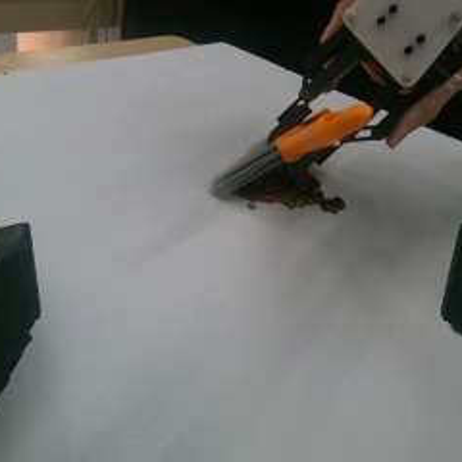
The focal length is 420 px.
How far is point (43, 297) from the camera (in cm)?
21.5
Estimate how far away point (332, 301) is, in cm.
25.8
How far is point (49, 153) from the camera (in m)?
0.325
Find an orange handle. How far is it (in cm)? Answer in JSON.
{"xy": [330, 126], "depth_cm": 27.3}
